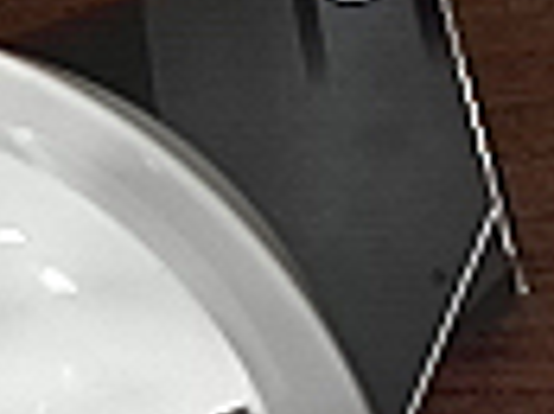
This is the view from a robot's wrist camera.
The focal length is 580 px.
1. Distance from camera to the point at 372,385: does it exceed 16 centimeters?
yes
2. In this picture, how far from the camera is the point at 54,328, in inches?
5.9 inches
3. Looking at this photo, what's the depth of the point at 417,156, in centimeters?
40.3 centimeters
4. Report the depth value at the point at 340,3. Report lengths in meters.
0.427 meters
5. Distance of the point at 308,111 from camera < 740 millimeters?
yes
